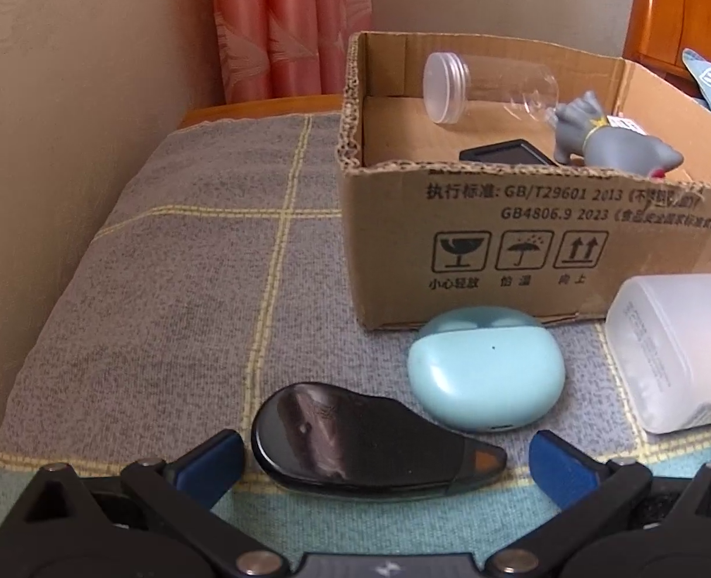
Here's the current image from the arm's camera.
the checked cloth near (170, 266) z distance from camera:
21.8 cm
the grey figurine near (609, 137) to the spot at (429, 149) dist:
11.3 cm
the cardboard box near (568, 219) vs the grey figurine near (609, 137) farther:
the grey figurine
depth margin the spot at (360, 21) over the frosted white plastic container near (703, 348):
63.4 cm
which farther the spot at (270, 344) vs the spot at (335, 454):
the spot at (270, 344)
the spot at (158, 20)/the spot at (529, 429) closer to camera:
the spot at (529, 429)
